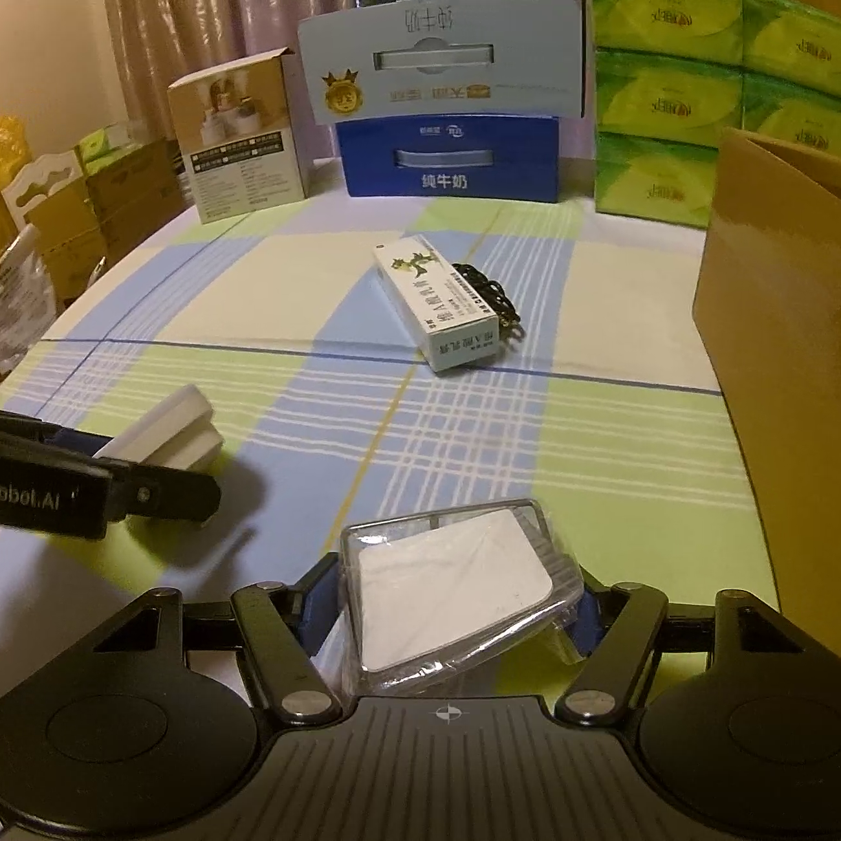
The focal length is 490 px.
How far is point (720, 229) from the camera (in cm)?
21.5
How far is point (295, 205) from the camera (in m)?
0.476
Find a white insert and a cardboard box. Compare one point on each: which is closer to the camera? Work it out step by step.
White insert: at (443, 585), depth ≈ 12.1 cm
Cardboard box: at (231, 115), depth ≈ 38.8 cm
Depths: 12.1 < 38.8
Closer: white insert
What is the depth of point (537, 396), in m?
0.242
